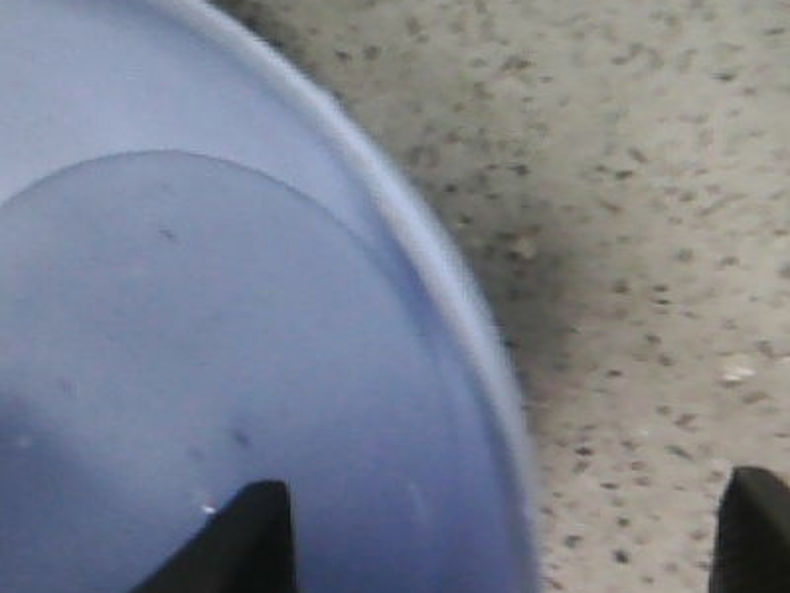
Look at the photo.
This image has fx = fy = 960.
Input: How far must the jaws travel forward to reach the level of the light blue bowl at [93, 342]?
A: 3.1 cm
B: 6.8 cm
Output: B: 6.8 cm
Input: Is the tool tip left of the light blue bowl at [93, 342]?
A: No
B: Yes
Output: A: No
